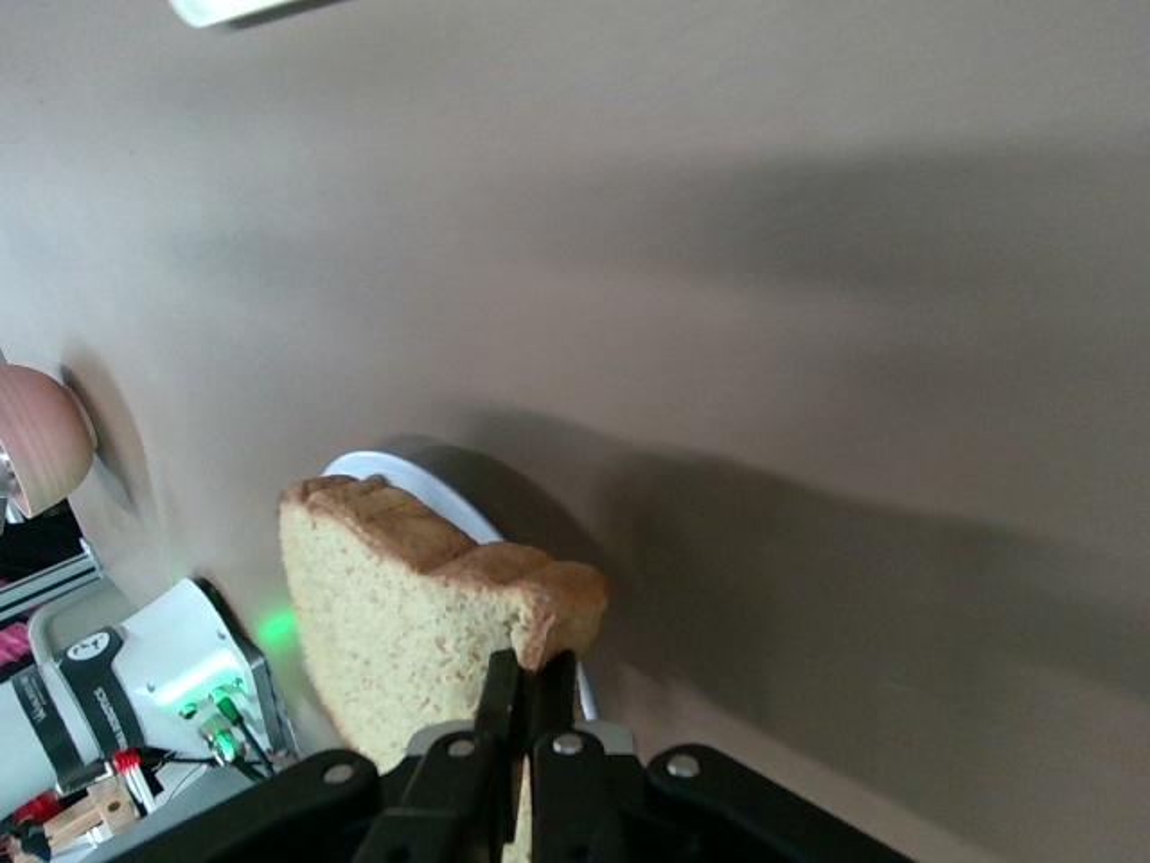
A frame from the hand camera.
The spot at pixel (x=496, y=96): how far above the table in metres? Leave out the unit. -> 0.000
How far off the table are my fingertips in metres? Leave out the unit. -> 0.114
